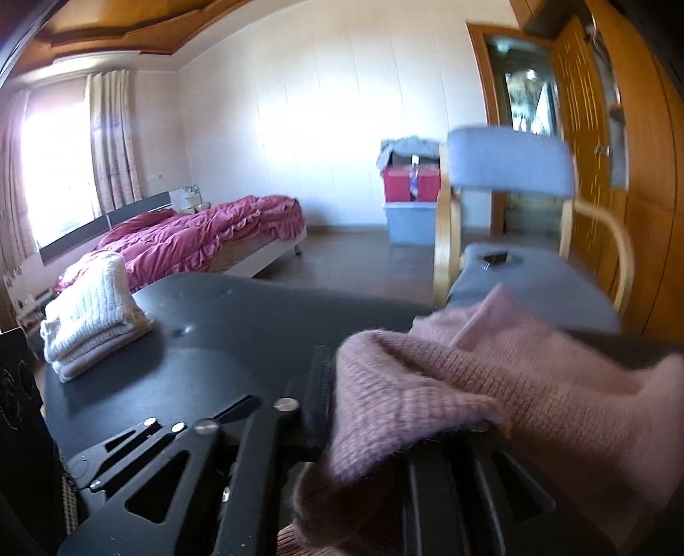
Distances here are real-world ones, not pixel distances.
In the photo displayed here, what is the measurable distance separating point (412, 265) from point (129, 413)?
1.779m

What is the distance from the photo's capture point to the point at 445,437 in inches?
2.43

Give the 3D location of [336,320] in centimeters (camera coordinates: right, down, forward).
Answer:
(0.0, 4.7, 37.0)

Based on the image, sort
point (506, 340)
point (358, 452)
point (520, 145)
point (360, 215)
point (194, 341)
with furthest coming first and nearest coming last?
1. point (360, 215)
2. point (520, 145)
3. point (194, 341)
4. point (506, 340)
5. point (358, 452)

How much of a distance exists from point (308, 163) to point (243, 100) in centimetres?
116.3

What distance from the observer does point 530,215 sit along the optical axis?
8.465ft

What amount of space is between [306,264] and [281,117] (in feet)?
5.359

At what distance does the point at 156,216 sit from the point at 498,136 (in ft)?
9.438

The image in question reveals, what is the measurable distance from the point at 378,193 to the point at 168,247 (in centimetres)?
189.3

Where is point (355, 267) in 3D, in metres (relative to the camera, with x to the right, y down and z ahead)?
(0.141, -0.132, 1.872)

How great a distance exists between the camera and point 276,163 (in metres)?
2.566

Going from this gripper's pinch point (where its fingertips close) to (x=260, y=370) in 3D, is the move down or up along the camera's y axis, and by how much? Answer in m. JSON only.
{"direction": "down", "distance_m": 0.063}

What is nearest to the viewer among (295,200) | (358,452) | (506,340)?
(358,452)

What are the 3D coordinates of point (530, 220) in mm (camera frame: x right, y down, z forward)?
(2344, -791, 2472)

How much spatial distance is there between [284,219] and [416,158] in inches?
42.99

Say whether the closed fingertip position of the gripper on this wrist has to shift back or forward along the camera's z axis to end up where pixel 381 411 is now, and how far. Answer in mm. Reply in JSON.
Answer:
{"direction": "back", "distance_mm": 61}

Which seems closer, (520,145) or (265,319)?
(265,319)

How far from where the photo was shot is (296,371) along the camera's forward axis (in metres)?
0.290

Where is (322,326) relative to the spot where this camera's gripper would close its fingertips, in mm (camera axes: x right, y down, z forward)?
(-20, 18, 232)

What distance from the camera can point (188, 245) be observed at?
44.73 inches

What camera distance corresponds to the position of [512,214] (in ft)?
8.228

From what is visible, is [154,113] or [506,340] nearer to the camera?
[506,340]

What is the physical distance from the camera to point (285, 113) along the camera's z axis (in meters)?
2.265

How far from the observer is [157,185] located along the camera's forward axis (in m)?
2.534

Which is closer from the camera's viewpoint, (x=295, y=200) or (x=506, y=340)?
(x=506, y=340)

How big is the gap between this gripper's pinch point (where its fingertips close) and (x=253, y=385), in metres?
0.185

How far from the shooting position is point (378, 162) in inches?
79.12
